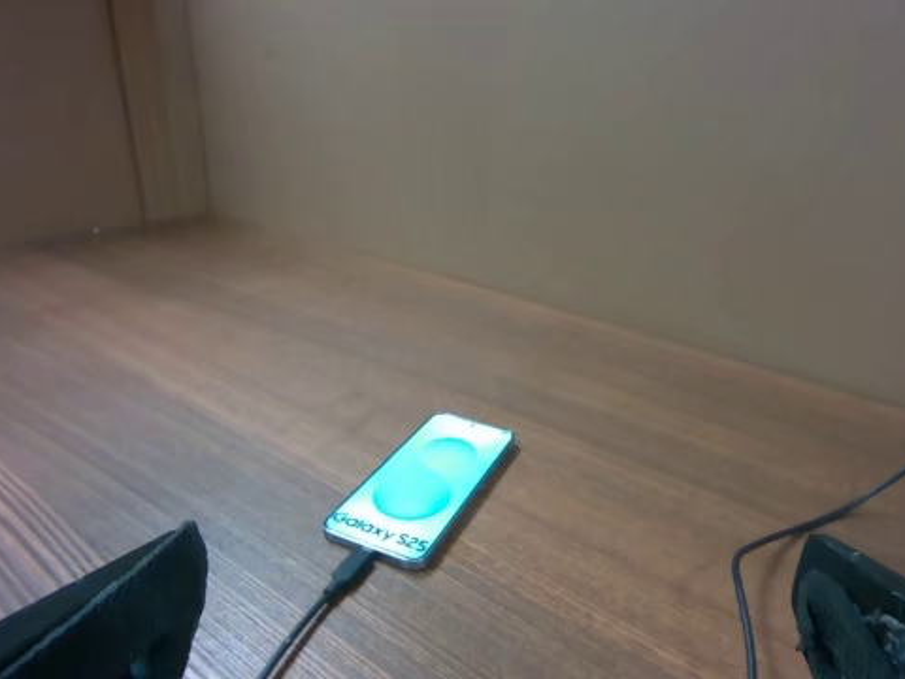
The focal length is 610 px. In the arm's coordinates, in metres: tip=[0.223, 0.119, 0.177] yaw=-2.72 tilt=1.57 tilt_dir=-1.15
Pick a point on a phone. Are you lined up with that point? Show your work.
Phone: pixel (396, 515)
Spot straight below the gripper: below the image
Gap right in the image ≈ -0.051 m
Gap up in the image ≈ 0.218 m
Image right, in the arm's axes = (cos(yaw), sin(yaw)) = (cos(-2.72), sin(-2.72)) = (-0.912, -0.409)
Image up, in the arm's axes = (-sin(yaw), cos(yaw)) = (0.409, -0.912)
Move = gap right × image right + gap up × image up = -0.051 × (-0.912, -0.409) + 0.218 × (0.409, -0.912) = (0.136, -0.178) m
New position = tip + move = (0.223, 0.119) + (0.136, -0.178) = (0.359, -0.059) m
Length of the move = √(0.136² + (-0.178)²) = 0.224 m
Lined up (within 0.02 m)? 0.224 ≥ 0.02, so no
